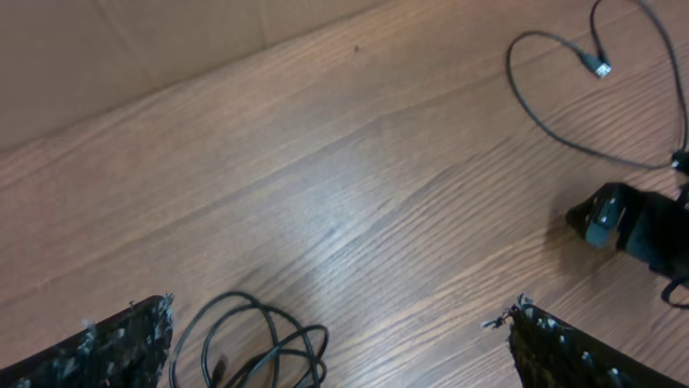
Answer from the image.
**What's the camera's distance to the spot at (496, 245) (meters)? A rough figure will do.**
0.43 m

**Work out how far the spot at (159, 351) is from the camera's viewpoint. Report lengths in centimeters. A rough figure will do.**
9 cm

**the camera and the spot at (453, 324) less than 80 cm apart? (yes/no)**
yes

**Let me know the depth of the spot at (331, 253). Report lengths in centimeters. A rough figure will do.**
41 cm

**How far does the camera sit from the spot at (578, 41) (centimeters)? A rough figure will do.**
52 cm

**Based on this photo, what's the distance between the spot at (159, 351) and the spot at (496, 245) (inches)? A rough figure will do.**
16 in

